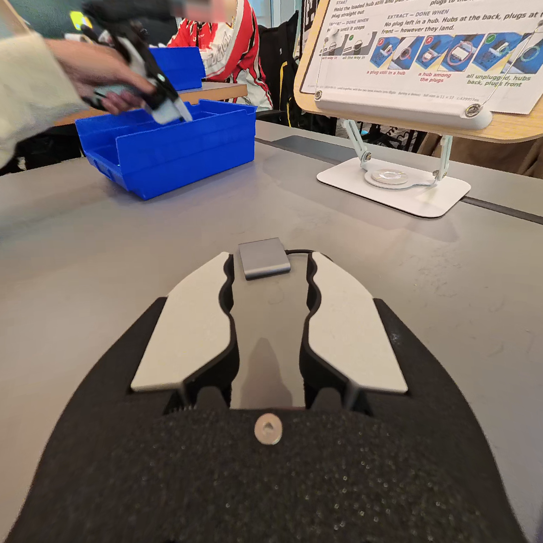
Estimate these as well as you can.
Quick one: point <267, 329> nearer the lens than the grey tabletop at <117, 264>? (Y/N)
Y
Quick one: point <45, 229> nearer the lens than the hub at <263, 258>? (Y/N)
N
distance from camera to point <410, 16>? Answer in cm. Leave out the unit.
26.3
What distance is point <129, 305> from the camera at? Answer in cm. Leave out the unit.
23.2
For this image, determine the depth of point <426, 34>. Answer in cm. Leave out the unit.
25.6
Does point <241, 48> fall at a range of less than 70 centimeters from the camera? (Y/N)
N
